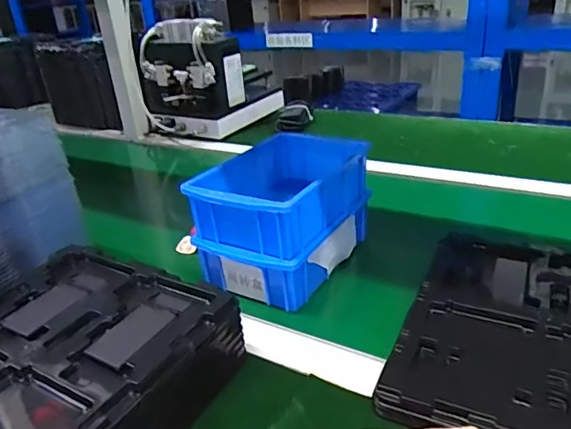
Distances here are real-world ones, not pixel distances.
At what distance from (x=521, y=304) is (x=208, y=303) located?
0.940 feet

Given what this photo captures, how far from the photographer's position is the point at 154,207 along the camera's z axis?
1.102m

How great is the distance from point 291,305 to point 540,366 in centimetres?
22.4

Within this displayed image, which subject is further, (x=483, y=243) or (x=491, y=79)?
(x=491, y=79)

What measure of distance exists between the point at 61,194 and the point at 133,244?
578 millimetres

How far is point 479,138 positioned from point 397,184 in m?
0.315

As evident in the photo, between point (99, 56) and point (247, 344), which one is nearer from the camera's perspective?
point (247, 344)

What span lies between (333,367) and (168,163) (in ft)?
2.471

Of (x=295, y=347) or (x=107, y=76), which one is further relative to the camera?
(x=107, y=76)

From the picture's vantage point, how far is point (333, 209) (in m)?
0.538

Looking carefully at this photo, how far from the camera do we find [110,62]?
3.292 feet

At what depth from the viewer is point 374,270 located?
0.613 metres

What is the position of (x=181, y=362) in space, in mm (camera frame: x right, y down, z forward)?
(-76, 108, 368)

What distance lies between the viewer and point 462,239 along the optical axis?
572mm

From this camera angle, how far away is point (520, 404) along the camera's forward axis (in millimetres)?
362

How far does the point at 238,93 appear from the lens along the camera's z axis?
1.033m

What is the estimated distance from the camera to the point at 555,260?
532 mm

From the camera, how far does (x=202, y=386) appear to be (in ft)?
1.285

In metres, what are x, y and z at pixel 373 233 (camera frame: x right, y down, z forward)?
(0.116, 0.025, 0.658)

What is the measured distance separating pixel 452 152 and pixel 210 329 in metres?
0.651

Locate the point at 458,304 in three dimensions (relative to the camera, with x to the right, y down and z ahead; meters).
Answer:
(0.162, 0.084, 0.468)

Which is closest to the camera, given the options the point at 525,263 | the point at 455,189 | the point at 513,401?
the point at 513,401

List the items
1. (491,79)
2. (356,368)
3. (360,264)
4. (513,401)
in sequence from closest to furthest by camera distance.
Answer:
1. (513,401)
2. (356,368)
3. (360,264)
4. (491,79)
